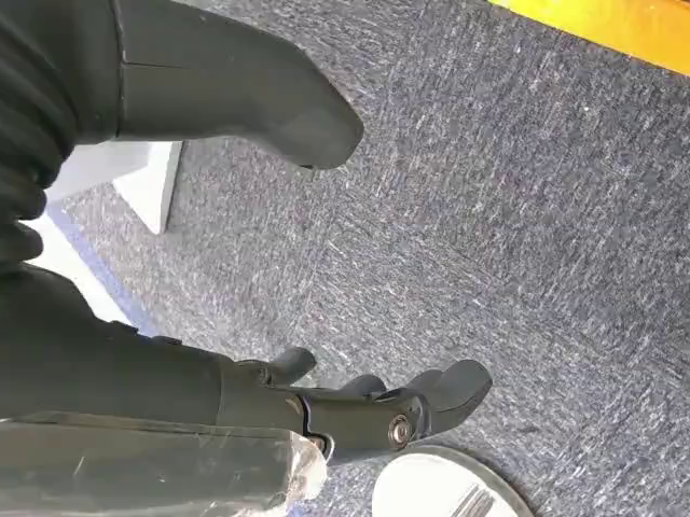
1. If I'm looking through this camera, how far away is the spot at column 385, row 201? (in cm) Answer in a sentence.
The camera is separated from the spot at column 385, row 201 by 70.9 cm.
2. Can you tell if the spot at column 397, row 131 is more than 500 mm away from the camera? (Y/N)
Y
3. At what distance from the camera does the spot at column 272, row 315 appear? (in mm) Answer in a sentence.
Relative to the camera, the spot at column 272, row 315 sits at a depth of 938 mm.
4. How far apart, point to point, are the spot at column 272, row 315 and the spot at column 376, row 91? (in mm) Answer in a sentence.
The Euclidean distance from the spot at column 272, row 315 to the spot at column 376, row 91 measures 481 mm.
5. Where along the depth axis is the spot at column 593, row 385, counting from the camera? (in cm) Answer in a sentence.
The estimated depth of the spot at column 593, row 385 from the camera is 57.2 cm.
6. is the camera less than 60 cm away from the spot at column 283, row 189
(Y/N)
N
